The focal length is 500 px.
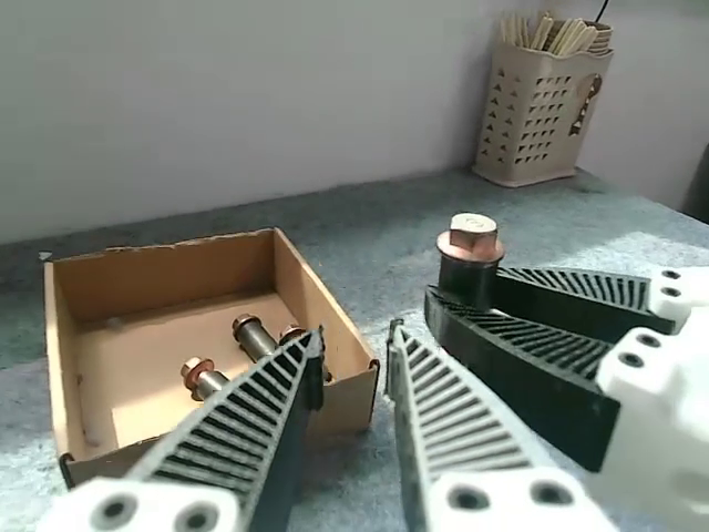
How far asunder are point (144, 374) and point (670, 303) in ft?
0.914

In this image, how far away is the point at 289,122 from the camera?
1.608 feet

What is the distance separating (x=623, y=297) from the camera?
15.3cm

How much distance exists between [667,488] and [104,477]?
20.9 centimetres

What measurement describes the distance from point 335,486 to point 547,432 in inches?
6.43

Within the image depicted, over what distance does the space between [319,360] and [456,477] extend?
5.2 centimetres

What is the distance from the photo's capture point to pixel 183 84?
1.376 feet

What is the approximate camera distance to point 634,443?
108 mm

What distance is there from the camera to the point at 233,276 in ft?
1.237

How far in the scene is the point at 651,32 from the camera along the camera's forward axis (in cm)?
63.2

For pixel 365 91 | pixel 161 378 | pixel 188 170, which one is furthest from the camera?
pixel 365 91

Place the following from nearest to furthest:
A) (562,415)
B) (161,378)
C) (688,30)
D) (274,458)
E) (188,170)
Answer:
(274,458)
(562,415)
(161,378)
(188,170)
(688,30)

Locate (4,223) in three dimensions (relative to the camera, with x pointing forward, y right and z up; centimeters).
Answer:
(40.3, -28.1, 3.4)

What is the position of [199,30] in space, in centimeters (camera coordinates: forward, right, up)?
(40.3, -12.4, 18.8)

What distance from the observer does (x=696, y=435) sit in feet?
0.323

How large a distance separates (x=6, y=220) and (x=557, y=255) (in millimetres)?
488

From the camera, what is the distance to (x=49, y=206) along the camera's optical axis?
41.5 cm

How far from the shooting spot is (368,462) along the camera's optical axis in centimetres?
27.2

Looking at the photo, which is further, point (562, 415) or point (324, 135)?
point (324, 135)

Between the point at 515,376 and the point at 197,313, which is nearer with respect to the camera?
the point at 515,376

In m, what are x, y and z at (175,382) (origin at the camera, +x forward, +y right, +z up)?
(0.302, -0.108, -0.071)

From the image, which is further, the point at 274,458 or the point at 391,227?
the point at 391,227

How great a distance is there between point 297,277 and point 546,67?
34.8 centimetres
